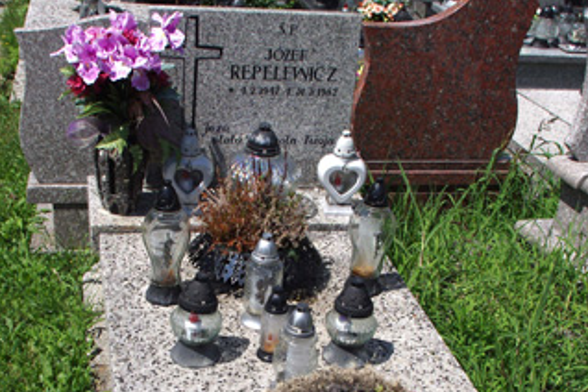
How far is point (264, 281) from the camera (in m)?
2.461
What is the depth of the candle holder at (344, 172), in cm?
275.7
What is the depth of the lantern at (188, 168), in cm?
303.0
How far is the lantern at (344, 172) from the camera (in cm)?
275.7
